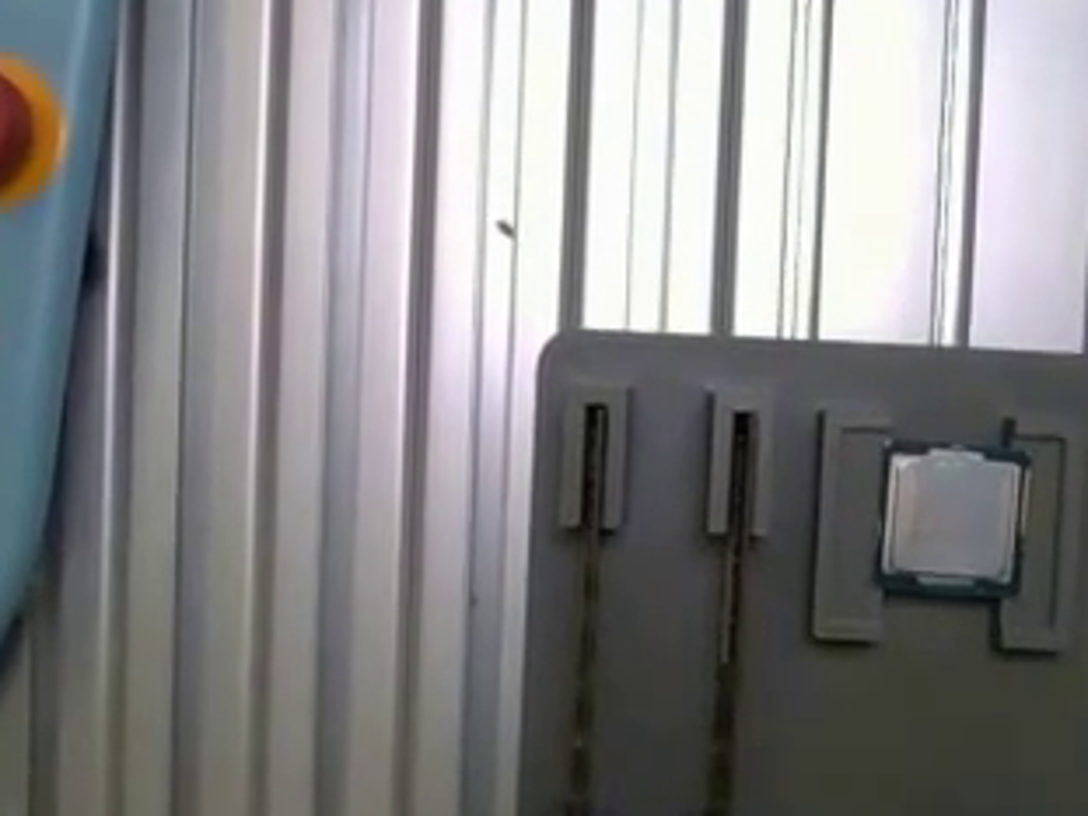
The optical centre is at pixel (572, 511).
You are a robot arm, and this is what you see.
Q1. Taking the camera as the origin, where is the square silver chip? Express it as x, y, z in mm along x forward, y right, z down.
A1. (341, 94, 2)

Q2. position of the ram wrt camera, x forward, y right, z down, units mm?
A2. (352, 39, 41)

